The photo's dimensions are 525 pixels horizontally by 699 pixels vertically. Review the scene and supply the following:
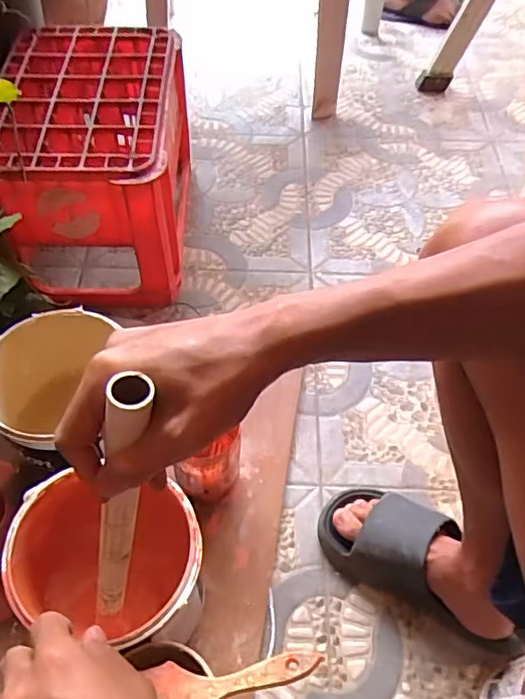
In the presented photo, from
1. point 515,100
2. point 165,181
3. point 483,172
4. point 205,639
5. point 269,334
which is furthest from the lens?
point 515,100

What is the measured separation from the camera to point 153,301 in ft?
3.195

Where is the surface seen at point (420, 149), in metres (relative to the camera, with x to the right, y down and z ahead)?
(0.322, -0.408, 1.219)

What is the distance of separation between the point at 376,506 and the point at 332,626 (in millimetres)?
152

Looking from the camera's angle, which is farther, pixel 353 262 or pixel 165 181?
pixel 353 262

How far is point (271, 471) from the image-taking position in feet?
2.525

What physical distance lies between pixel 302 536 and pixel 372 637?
0.143 metres

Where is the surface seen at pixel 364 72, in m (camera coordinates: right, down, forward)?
(0.237, -0.646, 1.402)

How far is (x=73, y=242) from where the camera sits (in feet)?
2.745

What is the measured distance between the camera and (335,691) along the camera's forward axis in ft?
2.045

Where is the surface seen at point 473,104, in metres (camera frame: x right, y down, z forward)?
(0.461, -0.535, 1.321)

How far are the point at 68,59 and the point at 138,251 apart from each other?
331 mm

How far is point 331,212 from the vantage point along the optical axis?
1.099 meters

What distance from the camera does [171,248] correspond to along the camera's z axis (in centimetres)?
90.0

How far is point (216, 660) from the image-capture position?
0.631 meters

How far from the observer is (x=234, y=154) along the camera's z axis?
1200 millimetres

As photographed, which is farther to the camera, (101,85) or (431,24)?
(431,24)

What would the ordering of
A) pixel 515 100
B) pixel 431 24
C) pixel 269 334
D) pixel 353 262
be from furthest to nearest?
pixel 431 24
pixel 515 100
pixel 353 262
pixel 269 334

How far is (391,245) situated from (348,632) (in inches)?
26.01

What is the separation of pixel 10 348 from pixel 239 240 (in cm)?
48.1

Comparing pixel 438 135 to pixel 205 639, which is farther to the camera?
pixel 438 135

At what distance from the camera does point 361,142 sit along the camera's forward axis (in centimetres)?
122.8

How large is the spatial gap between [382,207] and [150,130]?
1.585 feet
